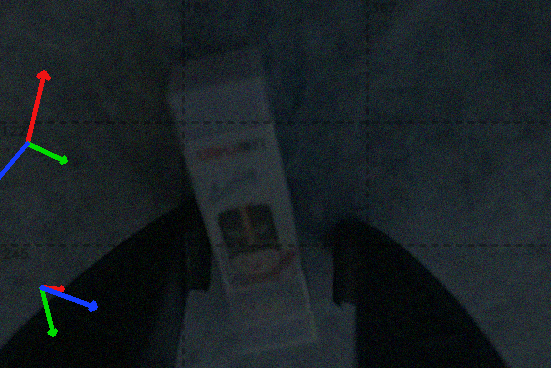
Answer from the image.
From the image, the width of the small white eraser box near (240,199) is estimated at 17 millimetres.
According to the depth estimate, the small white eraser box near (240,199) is 102 millimetres from the camera.
